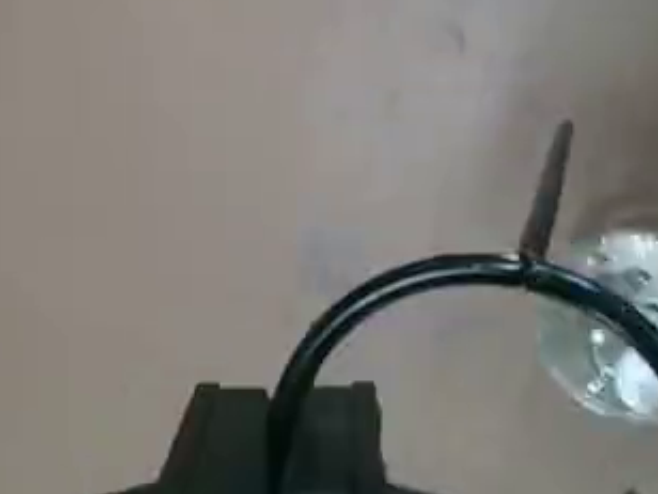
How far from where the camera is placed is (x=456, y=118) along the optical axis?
36.5 cm

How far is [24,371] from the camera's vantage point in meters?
0.460

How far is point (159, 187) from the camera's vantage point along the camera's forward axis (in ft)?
1.353

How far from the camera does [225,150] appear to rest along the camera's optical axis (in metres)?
0.398

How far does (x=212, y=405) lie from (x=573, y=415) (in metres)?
0.284

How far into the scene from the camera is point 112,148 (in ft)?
1.359

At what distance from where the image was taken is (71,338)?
447 millimetres

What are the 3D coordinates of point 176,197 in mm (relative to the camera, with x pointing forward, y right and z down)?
(411, -76, -25)

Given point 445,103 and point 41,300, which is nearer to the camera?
point 445,103

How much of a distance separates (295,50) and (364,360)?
15.1 cm

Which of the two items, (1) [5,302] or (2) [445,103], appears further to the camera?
(1) [5,302]

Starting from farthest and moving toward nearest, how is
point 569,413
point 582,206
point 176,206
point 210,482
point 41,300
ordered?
point 41,300
point 176,206
point 569,413
point 582,206
point 210,482

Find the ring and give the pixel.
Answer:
(503, 383)

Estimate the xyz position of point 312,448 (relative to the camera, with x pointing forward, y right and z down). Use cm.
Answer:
(12.4, -0.2, 2.9)

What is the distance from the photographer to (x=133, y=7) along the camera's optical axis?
0.394 m

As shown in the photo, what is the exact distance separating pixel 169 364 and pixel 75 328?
5.6 centimetres

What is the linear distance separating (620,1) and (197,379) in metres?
0.272

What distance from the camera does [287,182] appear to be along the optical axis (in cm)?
39.4
